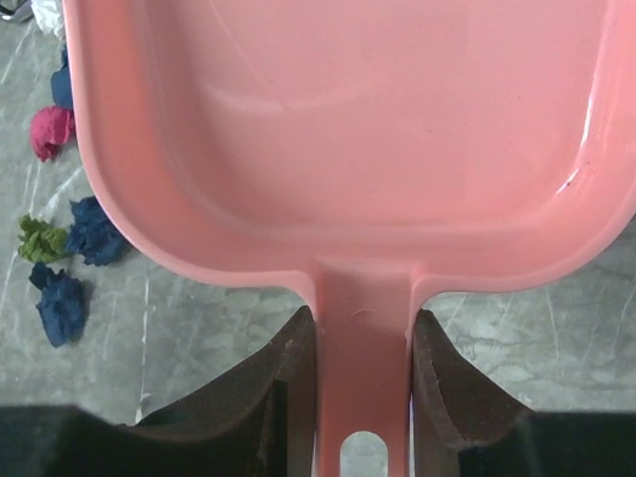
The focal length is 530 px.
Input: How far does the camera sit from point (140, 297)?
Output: Depth: 38.7 cm.
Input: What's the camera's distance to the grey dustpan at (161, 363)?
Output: This photo doesn't show any grey dustpan.
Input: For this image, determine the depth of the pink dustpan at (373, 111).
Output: 14.4 cm.
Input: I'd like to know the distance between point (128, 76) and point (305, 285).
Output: roughly 7.0 cm
